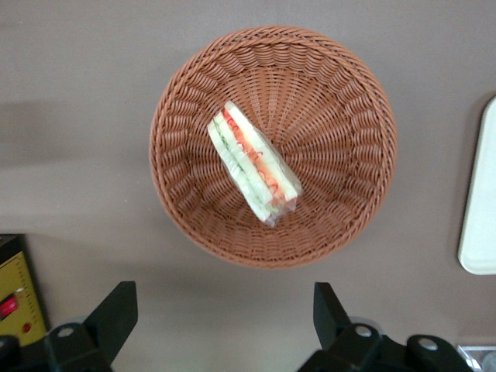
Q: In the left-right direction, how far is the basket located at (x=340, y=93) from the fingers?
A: right: 0.122 m
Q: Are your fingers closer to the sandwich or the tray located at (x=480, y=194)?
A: the sandwich
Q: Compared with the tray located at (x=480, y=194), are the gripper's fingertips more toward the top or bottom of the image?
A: bottom
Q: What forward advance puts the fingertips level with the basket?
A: 0.221 m
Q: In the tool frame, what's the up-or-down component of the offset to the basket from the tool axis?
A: up: 0.134 m
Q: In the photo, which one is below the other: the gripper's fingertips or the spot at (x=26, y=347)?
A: the spot at (x=26, y=347)
